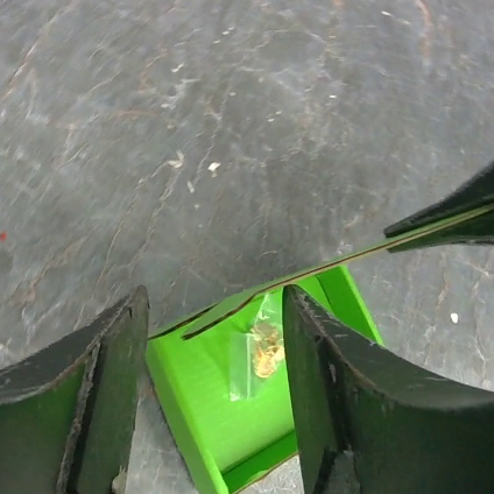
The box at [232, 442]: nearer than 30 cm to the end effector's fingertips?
yes

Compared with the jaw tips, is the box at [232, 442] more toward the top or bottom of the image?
bottom

